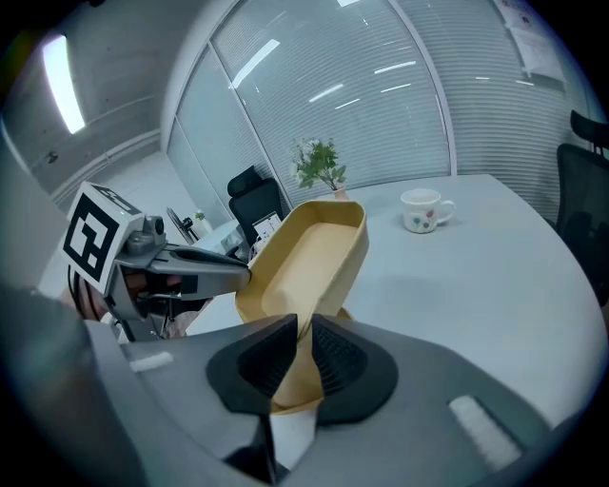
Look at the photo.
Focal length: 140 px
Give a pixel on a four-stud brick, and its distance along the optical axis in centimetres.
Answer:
can't see any four-stud brick
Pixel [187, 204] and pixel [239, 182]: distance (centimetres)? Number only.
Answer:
198
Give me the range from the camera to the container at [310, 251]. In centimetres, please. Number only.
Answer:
19
